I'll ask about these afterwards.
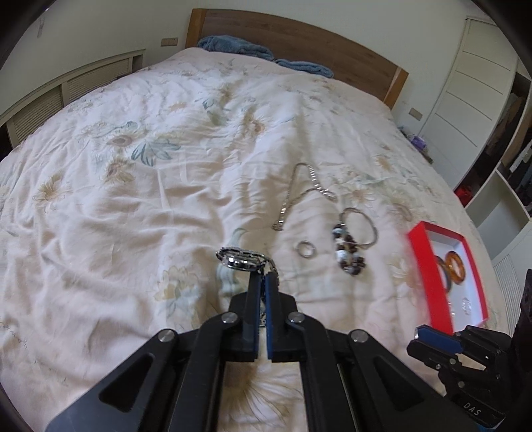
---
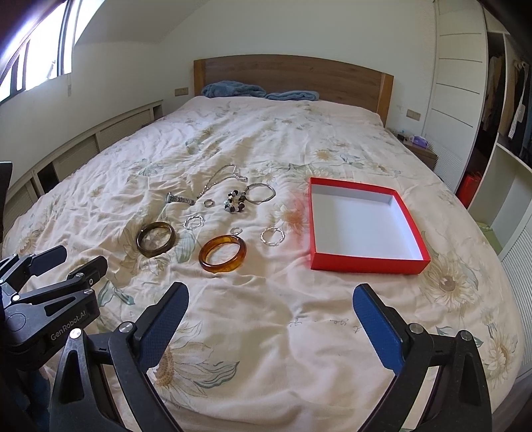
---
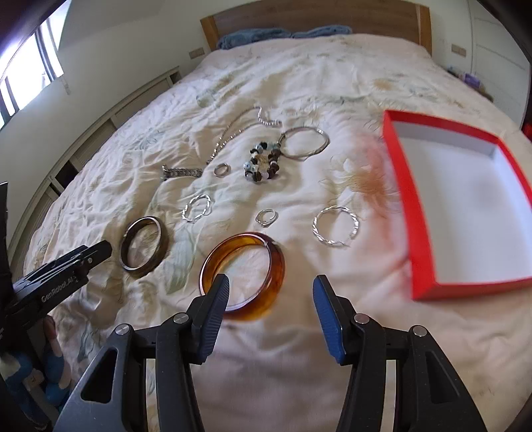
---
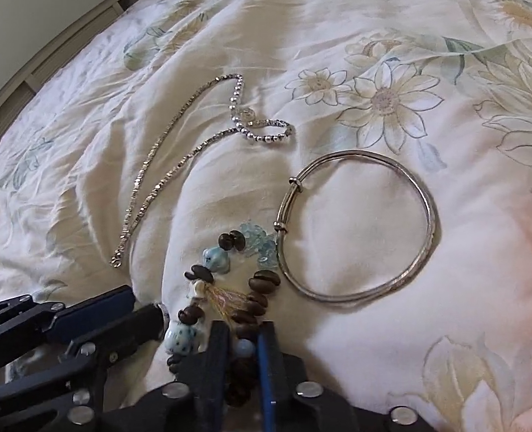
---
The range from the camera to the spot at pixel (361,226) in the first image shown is 28.8 cm.
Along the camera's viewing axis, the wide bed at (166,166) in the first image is 24.1 cm out.
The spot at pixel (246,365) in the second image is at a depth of 18.4 cm.
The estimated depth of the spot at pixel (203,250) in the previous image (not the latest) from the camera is 18.2 cm.
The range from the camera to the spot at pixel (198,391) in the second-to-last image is 9.9 cm.
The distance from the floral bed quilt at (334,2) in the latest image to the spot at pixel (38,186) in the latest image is 32.3 cm.
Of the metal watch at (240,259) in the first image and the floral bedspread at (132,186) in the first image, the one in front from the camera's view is the metal watch.
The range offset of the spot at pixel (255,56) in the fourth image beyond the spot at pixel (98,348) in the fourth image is 9.6 cm.
